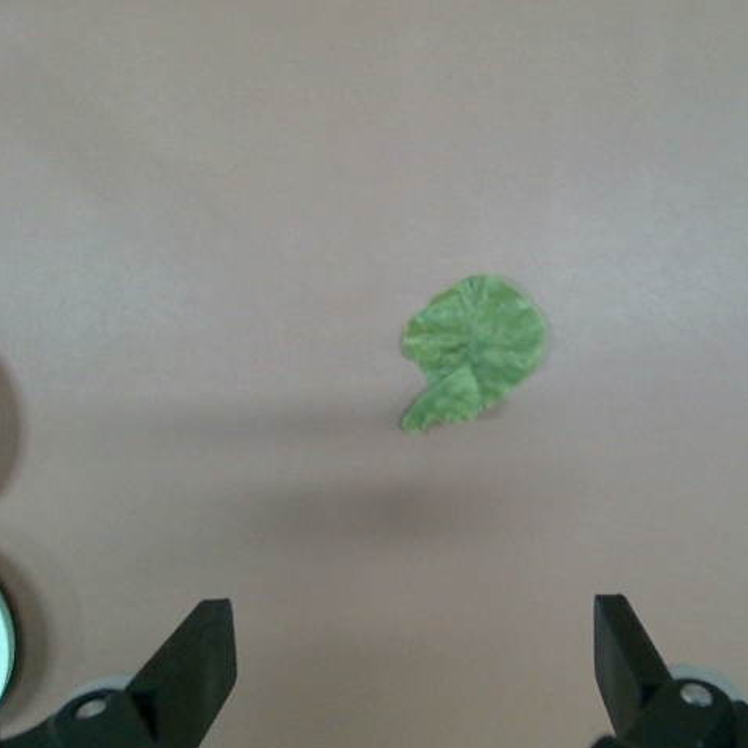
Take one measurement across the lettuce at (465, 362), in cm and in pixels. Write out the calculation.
Real span ≈ 10.1 cm
Edges: (419, 311), (499, 400)
Span in pixels = √((499 - 419)² + (400 - 311)²) = 120 px
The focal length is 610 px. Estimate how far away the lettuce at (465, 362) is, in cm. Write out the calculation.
Depth = focal length × real span / span in pixels = 610 × 10.1 / 120 = 51.3 cm
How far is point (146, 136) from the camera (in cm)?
53.0
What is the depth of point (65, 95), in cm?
53.4
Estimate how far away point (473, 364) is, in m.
0.514
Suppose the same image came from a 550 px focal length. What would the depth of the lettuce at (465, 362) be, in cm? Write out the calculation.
Depth = focal length × real span / span in pixels = 550 × 10.1 / 120 = 46.3 cm
